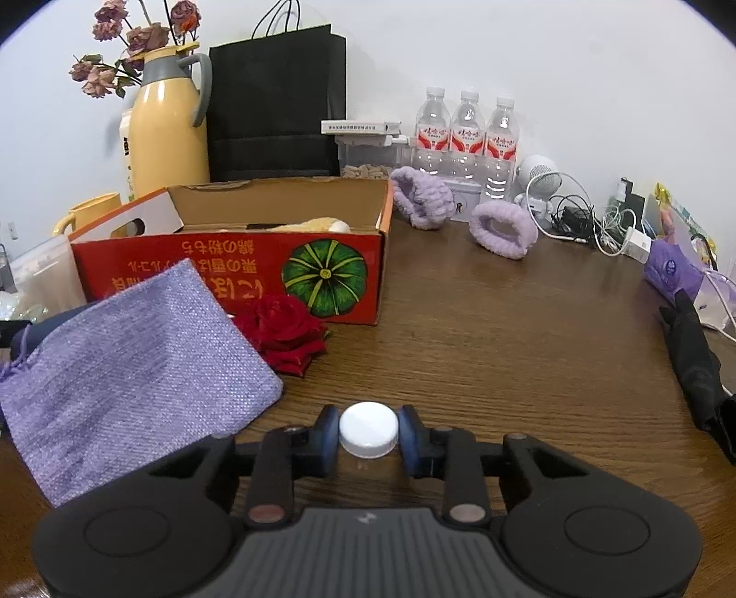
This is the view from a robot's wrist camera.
Say the depth of the spot at pixel 452,165.
a: 53.8 centimetres
b: 81.5 centimetres
=> a
Depth estimate for the box at 221,262, please.
a: 41.8 centimetres
b: 22.5 centimetres
=> b
Verify: the small white cap at 369,424 has smaller depth from the camera than the black paper bag at 276,102.
a: Yes
b: No
=> a
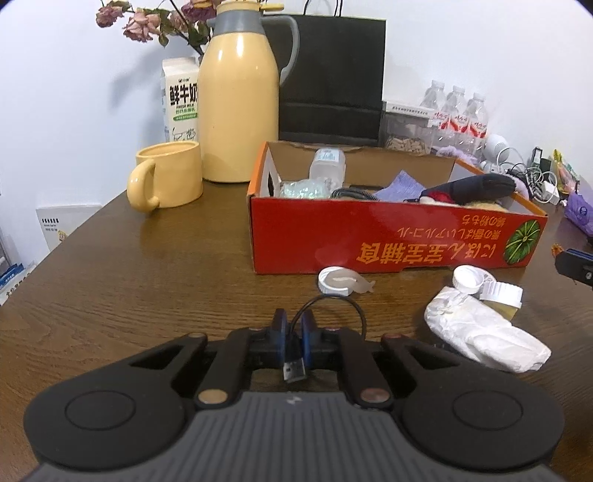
Say the depth of the white-capped jar at 500,297.
a: 16.8 centimetres
b: 1.9 centimetres
c: 4.0 centimetres
d: 8.2 centimetres
=> a
Depth estimate for the open red cardboard box at 371,237, please.
a: 70.8 centimetres
b: 32.0 centimetres
c: 21.5 centimetres
d: 47.6 centimetres
=> c
Verify: the spot at pixel 437,318 has smaller depth from the camera than the yellow mug at 167,178.
a: Yes
b: No
=> a
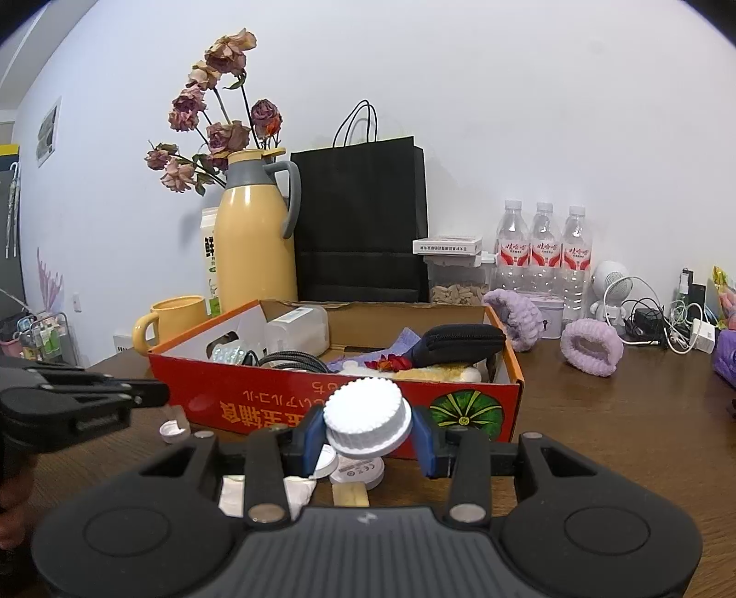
Say the depth of the table at 621,423.
a: 25.9 centimetres
b: 40.1 centimetres
=> a
Depth estimate for the red box at 276,405, please.
a: 51.8 centimetres
b: 25.6 centimetres
c: 104.6 centimetres
d: 12.7 centimetres
=> b
Verify: the spot at pixel 113,211 has smaller depth from the camera than the spot at pixel 188,342.
a: No
b: Yes
=> a
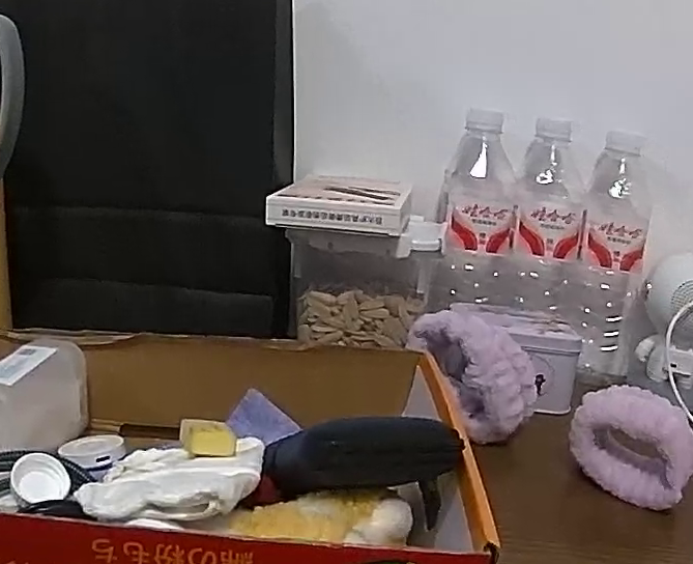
Say the depth of the white cloth at 180,483.
a: 8.6 centimetres
b: 28.7 centimetres
c: 15.7 centimetres
=> b
Depth estimate for the spot at pixel 653,495, please.
a: 93.0 centimetres
b: 44.7 centimetres
=> b
Verify: the seed container at 351,265 has smaller depth from the camera than the spot at pixel 338,140.
a: Yes
b: No
=> a
